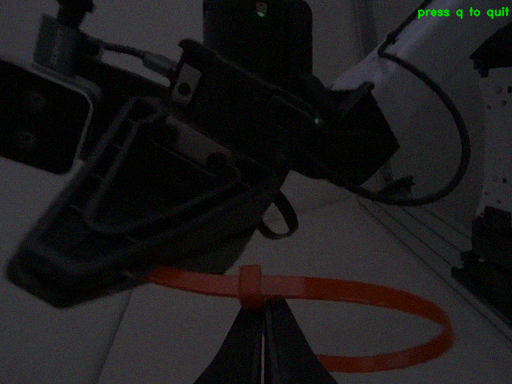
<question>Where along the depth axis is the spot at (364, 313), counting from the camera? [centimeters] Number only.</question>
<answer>57</answer>
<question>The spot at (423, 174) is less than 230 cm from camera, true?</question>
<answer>yes</answer>
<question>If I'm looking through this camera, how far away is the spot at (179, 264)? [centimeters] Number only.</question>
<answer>9</answer>
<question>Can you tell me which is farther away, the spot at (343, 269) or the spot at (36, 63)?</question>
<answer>spot at (343, 269)</answer>
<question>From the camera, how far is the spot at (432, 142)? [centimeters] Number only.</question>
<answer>96</answer>
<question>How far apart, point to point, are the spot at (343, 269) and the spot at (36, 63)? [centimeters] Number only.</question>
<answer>66</answer>
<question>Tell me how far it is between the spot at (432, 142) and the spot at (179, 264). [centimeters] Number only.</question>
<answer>105</answer>
